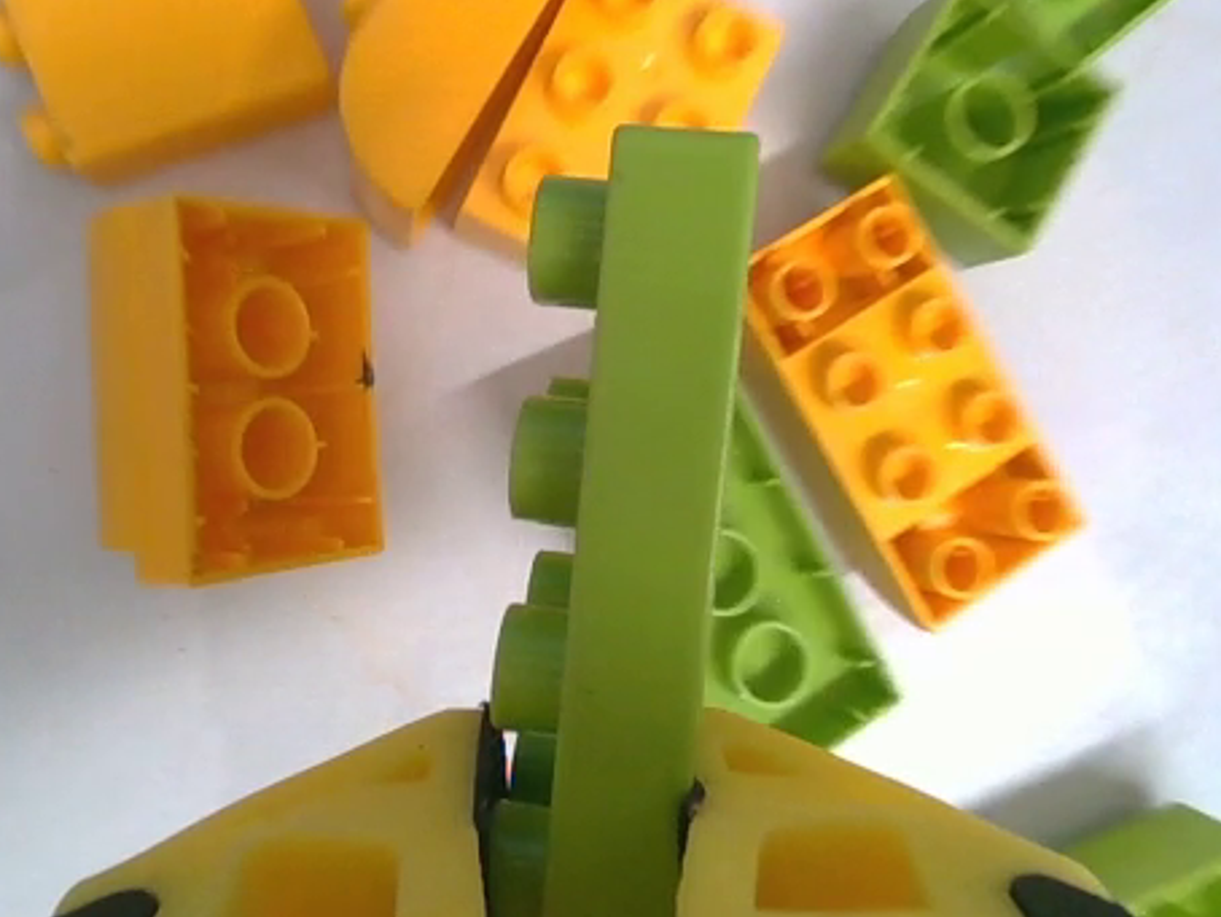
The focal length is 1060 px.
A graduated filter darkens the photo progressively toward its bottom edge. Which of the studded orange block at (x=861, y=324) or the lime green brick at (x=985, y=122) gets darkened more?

the studded orange block

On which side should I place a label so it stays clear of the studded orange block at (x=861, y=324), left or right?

left

